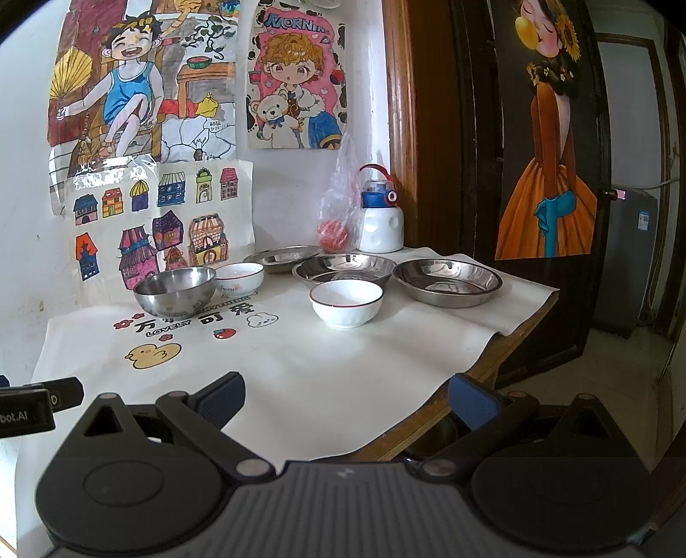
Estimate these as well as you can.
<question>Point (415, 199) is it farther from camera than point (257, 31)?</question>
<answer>yes</answer>
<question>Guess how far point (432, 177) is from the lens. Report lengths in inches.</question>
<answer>Point (432, 177) sits about 28.8 inches away.</answer>
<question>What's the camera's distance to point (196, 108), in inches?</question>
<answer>Estimated at 18.4 inches.</answer>
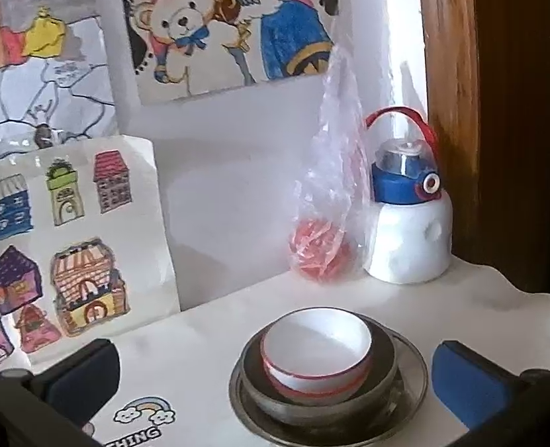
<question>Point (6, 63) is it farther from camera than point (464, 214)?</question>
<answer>no</answer>
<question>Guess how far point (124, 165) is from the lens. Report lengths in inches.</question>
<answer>Point (124, 165) sits about 19.1 inches away.</answer>
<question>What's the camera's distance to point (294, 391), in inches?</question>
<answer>Estimated at 13.7 inches.</answer>
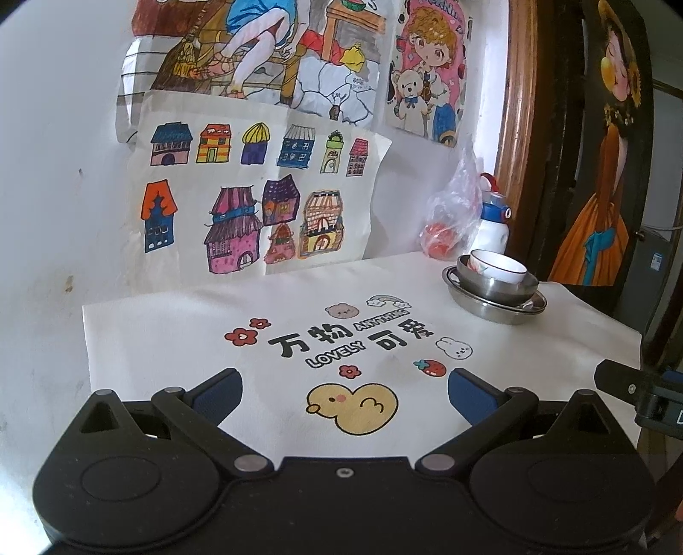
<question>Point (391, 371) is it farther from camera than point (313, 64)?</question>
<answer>no</answer>
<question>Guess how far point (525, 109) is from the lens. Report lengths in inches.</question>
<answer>Point (525, 109) sits about 21.8 inches away.</answer>
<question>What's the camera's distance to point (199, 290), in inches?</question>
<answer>Estimated at 14.1 inches.</answer>
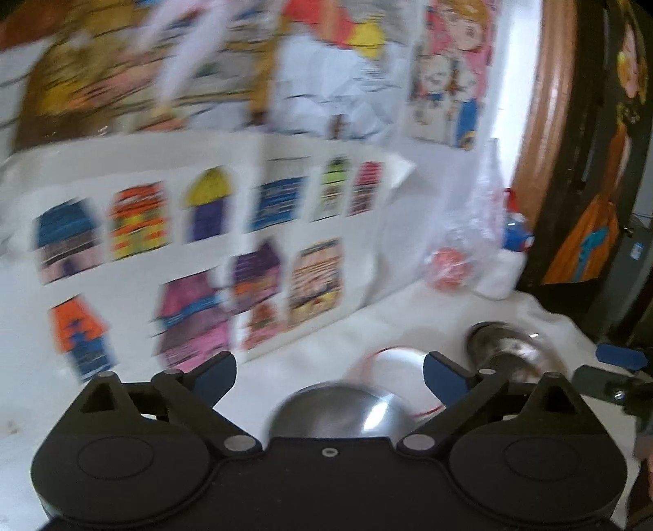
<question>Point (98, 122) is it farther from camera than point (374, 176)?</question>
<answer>no</answer>
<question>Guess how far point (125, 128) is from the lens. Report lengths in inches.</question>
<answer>Point (125, 128) sits about 5.3 inches away.</answer>
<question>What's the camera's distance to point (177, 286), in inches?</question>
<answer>Estimated at 8.6 inches.</answer>
